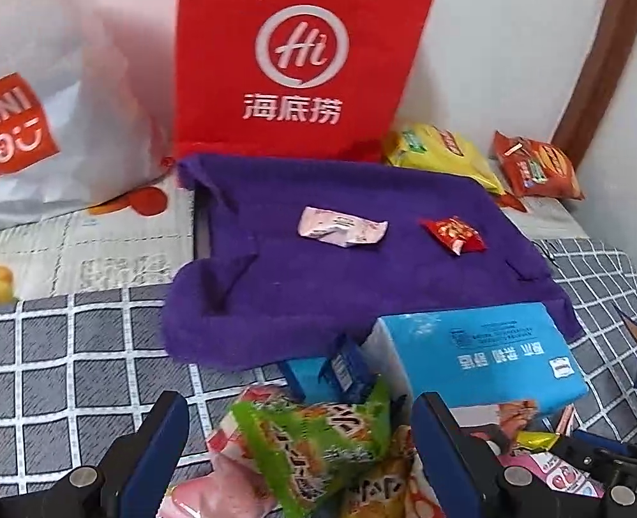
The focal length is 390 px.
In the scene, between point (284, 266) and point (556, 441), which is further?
point (284, 266)

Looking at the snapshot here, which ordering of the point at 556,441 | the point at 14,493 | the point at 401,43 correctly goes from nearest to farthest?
the point at 14,493
the point at 556,441
the point at 401,43

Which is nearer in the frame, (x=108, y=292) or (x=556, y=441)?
(x=556, y=441)

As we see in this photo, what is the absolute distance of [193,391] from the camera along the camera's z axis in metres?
0.23

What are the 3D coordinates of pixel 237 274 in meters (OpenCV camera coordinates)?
(-0.063, 0.012, 0.300)

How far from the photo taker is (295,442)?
0.16 meters

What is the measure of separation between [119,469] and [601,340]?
1.501 ft

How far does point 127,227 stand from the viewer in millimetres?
326

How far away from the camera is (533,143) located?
590 mm

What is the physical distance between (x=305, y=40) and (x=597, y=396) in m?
0.43

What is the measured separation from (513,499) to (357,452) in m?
0.09

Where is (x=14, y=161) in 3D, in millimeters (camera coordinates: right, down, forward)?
(-254, -91, 252)

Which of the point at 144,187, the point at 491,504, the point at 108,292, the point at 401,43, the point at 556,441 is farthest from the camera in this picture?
the point at 144,187

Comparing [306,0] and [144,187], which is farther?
[144,187]

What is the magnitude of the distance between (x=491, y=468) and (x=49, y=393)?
25.0 centimetres

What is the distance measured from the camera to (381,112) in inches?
15.27

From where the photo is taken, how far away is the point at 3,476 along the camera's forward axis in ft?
0.49

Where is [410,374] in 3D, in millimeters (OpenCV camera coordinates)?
(52, 63, 208)

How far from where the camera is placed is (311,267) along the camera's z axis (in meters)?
0.33

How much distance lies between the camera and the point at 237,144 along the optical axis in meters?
0.37

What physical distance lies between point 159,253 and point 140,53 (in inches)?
9.55

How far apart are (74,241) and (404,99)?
0.45 metres

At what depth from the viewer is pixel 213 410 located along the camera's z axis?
22.2cm
